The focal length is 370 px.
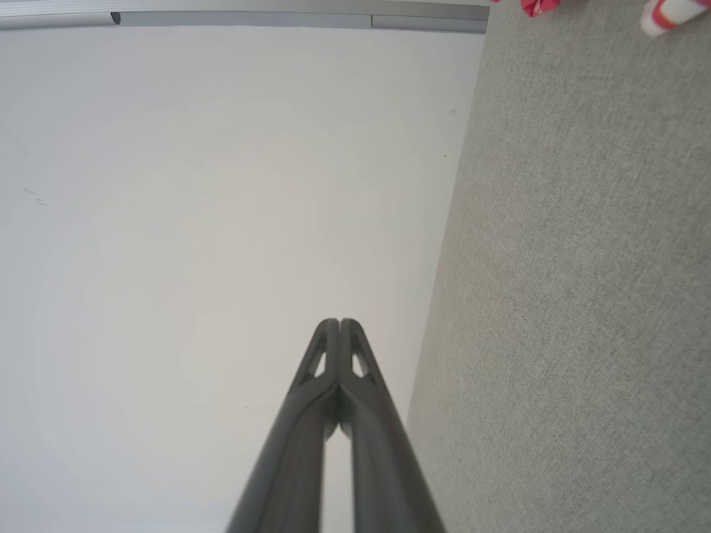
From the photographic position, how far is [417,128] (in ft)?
1.766

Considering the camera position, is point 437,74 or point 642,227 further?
point 437,74

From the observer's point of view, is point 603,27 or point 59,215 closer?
point 603,27

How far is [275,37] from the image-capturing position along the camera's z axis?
47.4cm

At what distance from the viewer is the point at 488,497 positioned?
0.275 m

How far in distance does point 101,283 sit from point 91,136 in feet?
0.727

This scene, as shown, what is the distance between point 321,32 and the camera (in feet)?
1.566

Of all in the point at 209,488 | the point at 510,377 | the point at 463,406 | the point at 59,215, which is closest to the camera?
the point at 510,377

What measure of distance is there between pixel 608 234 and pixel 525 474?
15.7 centimetres

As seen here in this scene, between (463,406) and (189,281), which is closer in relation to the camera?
(463,406)

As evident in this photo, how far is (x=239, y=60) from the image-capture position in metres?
0.476

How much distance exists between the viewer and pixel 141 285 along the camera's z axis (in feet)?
1.829

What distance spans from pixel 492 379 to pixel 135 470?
762 mm

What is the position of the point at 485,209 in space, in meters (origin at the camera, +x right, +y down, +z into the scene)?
(0.103, -0.045, 0.295)

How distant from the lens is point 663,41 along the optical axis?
14.1 centimetres

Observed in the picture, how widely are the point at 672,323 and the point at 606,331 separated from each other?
1.24 inches

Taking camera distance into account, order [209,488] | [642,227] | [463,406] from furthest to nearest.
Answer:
[209,488] > [463,406] > [642,227]

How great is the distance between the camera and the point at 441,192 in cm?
57.9

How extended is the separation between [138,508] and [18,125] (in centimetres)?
76.5

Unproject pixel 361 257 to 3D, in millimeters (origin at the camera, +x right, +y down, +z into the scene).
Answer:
(9, -13, 600)

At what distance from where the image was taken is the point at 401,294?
0.638 m

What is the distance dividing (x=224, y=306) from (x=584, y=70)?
55.7cm

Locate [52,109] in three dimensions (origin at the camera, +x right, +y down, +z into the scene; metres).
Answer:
(-0.403, -0.210, 0.452)
